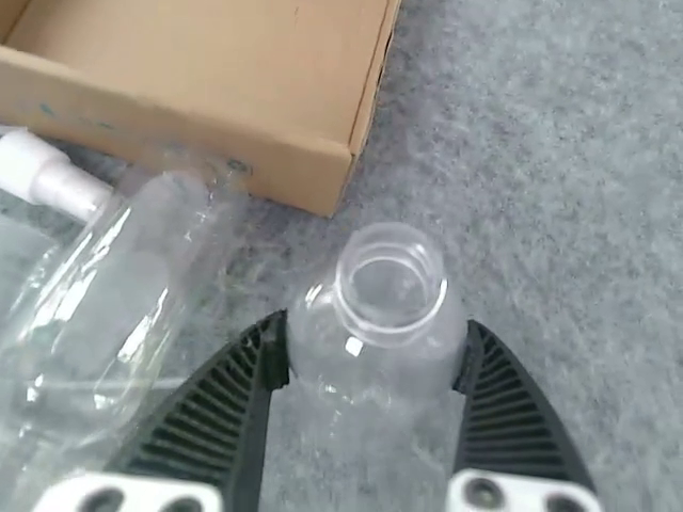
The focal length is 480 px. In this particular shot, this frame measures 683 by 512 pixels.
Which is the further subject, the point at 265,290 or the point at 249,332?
the point at 265,290

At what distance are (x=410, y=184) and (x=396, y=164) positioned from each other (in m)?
0.010

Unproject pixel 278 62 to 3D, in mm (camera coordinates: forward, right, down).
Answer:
(224, -34, -91)

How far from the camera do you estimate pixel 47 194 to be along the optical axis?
0.180m

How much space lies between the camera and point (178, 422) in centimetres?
9.2

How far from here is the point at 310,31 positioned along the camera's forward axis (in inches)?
9.11

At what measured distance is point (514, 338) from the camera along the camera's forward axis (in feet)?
0.652

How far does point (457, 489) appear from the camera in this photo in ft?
0.248

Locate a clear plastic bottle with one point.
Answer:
(391, 288)

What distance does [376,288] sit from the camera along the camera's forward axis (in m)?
0.118

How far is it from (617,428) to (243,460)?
0.166 m

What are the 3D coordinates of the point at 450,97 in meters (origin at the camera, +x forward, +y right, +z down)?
(0.225, 0.047, -0.075)

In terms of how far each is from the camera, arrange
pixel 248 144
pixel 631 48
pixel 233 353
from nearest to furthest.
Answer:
1. pixel 233 353
2. pixel 248 144
3. pixel 631 48

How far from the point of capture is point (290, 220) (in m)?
0.200

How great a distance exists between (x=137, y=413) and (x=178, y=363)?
0.021m

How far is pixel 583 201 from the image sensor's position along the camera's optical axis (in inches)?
8.72

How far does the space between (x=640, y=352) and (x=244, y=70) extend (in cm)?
21.3

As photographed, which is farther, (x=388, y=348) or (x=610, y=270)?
(x=610, y=270)
